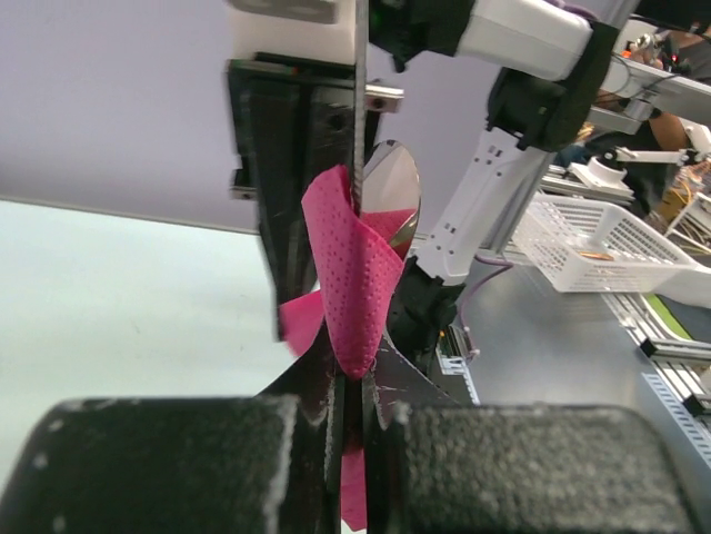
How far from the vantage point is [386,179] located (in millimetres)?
104

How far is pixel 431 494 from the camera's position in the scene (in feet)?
0.099

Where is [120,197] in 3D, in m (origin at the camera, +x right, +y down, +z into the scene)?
(-0.446, -0.136, 0.806)

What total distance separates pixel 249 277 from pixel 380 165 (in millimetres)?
629

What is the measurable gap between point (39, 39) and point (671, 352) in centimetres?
116.5

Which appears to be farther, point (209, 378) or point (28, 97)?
point (28, 97)

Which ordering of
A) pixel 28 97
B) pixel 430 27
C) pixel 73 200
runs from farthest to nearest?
pixel 73 200, pixel 28 97, pixel 430 27

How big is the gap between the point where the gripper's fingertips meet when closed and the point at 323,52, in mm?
122

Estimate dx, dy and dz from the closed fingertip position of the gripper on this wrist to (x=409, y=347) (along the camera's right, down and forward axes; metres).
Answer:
(0.074, 0.094, 0.479)

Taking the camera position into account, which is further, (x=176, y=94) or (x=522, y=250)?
(x=522, y=250)

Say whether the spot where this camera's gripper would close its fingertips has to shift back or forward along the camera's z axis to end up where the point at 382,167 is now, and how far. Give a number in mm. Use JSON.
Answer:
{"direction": "back", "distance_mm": 44}

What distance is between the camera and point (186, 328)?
23.35 inches

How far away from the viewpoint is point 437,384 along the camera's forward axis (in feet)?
2.016

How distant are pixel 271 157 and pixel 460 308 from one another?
61.9 centimetres

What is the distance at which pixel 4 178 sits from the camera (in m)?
0.762

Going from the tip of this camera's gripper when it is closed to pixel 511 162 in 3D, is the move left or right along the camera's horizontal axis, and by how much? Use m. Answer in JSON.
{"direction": "right", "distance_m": 0.169}

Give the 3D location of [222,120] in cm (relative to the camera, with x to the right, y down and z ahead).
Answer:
(-23.4, -25.6, 74.2)

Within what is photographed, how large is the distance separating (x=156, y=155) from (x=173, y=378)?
432 mm

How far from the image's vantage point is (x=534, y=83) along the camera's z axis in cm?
43.4

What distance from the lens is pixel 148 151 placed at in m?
0.761

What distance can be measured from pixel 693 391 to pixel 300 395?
90.1 cm

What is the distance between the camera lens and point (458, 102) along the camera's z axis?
762 millimetres

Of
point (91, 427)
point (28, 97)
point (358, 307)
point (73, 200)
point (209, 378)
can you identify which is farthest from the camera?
point (73, 200)

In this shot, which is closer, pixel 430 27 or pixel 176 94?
pixel 430 27

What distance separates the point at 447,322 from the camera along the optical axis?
1.935 feet

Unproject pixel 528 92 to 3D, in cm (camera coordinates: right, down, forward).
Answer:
(17.3, -18.1, 44.1)

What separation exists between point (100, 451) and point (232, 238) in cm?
77.3
